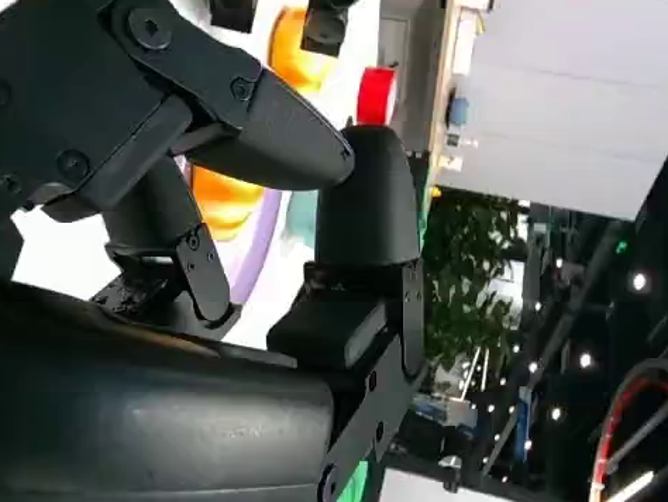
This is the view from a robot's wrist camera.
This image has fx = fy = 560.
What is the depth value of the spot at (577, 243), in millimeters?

Around 4663 millimeters.

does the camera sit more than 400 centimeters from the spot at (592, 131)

no

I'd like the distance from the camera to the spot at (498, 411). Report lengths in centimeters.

Somewhere near 497 centimeters.

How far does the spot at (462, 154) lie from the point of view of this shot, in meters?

Looks like 2.77 meters.

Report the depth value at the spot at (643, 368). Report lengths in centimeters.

Roughly 431 centimeters from the viewpoint.

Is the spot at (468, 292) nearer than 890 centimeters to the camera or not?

yes

